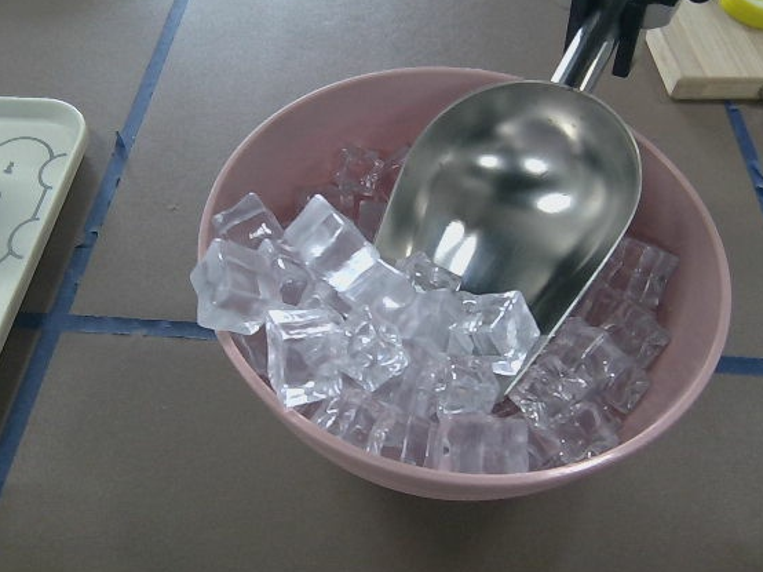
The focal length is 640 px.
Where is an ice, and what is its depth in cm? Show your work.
Location: (468, 443)
Edges: (429, 443), (526, 443)
Size in pixels = 526 - 429 = 97 px
Actual size ~ 3.6 cm
Distance = focal length * actual size / size in pixels = 640 * 3.6 / 97 = 23.8 cm
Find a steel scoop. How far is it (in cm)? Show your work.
Location: (518, 190)
Edges: (464, 98), (635, 209)
Size in pixels = sqrt((635 - 464)**2 + (209 - 98)**2) = 204 px
Actual size ~ 8.1 cm
Distance = focal length * actual size / size in pixels = 640 * 8.1 / 204 = 25.4 cm
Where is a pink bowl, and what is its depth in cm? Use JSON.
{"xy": [380, 110], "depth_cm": 30.4}
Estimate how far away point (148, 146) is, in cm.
40.0
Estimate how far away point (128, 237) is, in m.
0.360
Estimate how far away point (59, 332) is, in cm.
32.6
